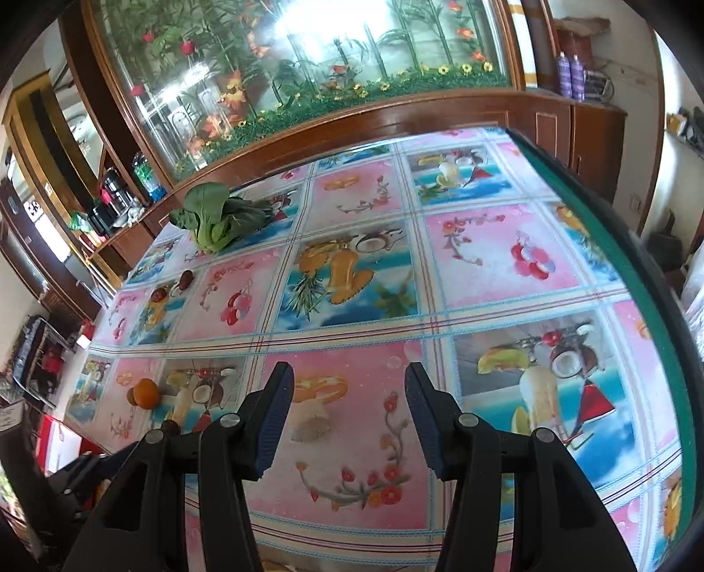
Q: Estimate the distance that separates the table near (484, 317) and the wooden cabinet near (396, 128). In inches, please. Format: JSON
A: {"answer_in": 40.6}
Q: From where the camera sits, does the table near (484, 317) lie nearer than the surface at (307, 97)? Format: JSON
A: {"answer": true}
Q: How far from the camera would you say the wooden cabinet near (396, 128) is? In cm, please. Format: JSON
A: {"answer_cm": 92.9}
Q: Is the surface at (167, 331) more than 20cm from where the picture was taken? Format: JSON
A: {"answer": true}
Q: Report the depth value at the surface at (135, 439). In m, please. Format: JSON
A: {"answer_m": 0.188}
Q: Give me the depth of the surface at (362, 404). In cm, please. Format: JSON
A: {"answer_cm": 16.4}
